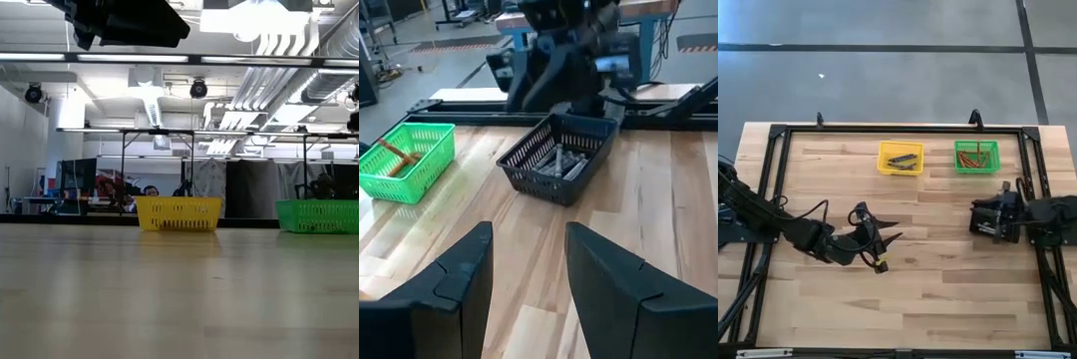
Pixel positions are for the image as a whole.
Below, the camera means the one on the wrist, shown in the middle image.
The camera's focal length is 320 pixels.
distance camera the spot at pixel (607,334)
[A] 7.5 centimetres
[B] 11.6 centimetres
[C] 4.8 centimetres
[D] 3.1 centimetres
A

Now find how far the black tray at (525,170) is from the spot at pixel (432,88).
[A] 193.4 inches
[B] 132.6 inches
B

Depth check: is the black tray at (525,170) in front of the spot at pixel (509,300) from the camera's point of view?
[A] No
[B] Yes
A

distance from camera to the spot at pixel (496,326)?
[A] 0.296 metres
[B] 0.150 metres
A

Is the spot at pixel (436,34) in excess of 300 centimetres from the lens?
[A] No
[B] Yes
B

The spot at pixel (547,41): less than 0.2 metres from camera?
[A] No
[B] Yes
A

